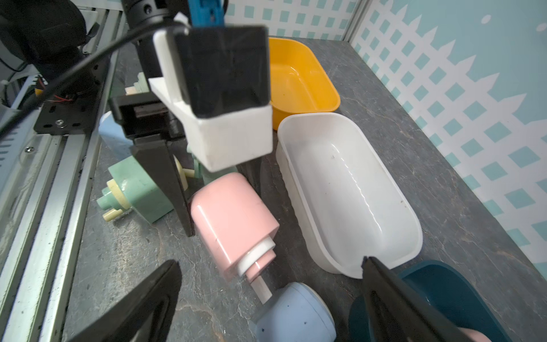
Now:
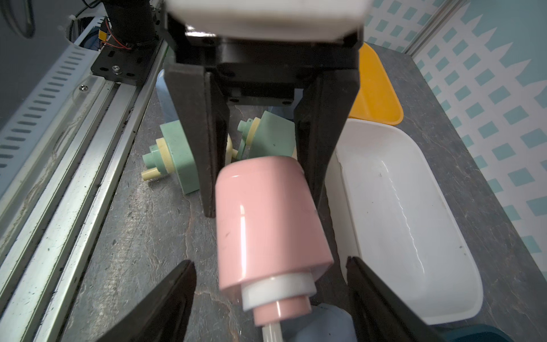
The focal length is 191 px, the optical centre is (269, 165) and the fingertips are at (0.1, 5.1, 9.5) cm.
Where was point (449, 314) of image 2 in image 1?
[401, 258]
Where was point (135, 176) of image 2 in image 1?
[98, 220]
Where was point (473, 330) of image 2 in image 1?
[417, 266]
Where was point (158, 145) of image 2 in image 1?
[110, 186]
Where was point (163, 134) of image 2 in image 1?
[112, 175]
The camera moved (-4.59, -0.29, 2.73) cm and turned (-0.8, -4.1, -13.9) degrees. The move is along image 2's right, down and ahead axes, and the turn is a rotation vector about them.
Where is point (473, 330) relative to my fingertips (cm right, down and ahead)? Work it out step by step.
Match in image 1: (417, 266)
Lens distortion: small
With the camera's turn undone = (417, 266) rotated by (0.8, 4.1, 13.9) degrees = (408, 304)
Disparity in x = 408 - 473 = -65 px
Pixels from centre = 408 - 269 = 139 px
Depth = (focal length * move right - pixels from centre * move ahead) / disparity = (191 * (-4.59) - 139 * 2.73) / (-65) = (-876.69 - 379.47) / (-65) = -1256.16 / (-65) = 19.3 cm
Right of the camera: about 20.6 cm
Down from the camera: about 15.5 cm
Offset = (right, down, depth) - fingertips = (20.6, 15.5, 19.3) - (0.1, 5.1, 9.5) = (20.5, 10.4, 9.8) cm
Between the fingers? no
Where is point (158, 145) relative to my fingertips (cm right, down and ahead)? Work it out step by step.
Match in image 1: (110, 186)
Lens distortion: small
With the camera's turn undone = (110, 186) rotated by (0.8, 4.1, 13.9) degrees = (132, 147)
Disparity in x = 132 - 158 = -26 px
Pixels from centre = 132 - 269 = -137 px
Depth = (focal length * move right - pixels from centre * move ahead) / disparity = (191 * (-4.59) - (-137) * 2.73) / (-26) = (-876.69 - (-374.01)) / (-26) = -502.68 / (-26) = 19.3 cm
Right of the camera = (x - centre x) * depth / focal length = (158 - 269) * 19.3 / 191 = -11.2 cm
Down from the camera = (y - centre y) * depth / focal length = (145 - 165) * 19.3 / 191 = -2.0 cm
Offset = (right, down, depth) - fingertips = (-11.2, -2.0, 19.3) - (0.1, 5.1, 9.5) = (-11.3, -7.1, 9.8) cm
Between the fingers? no
